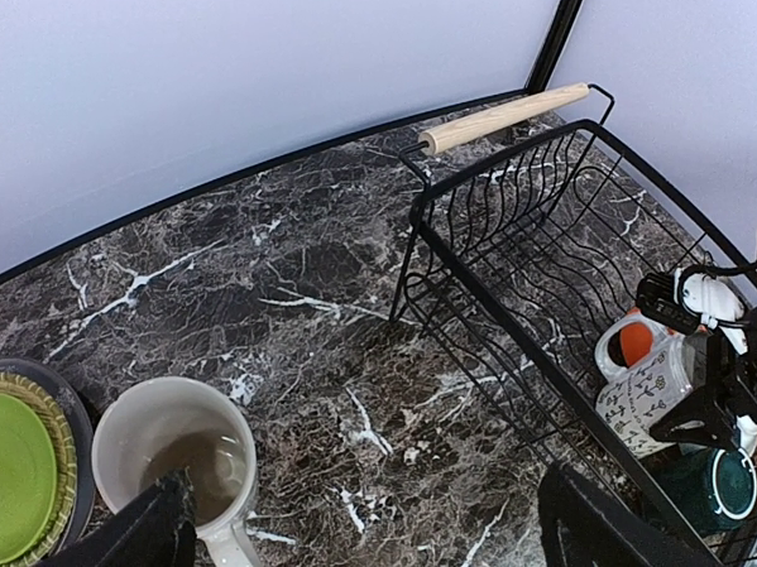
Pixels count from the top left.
(1) Gripper needs to line up with the green plate at x=10, y=466. Right or left?
Solution: left
(2) In the wrist camera's frame, what's the left/right, up/down and forward/back translation from the cream mug at x=162, y=409 to the green plate at x=10, y=466?
Solution: left 6.4 inches / down 3.0 inches / forward 0.4 inches
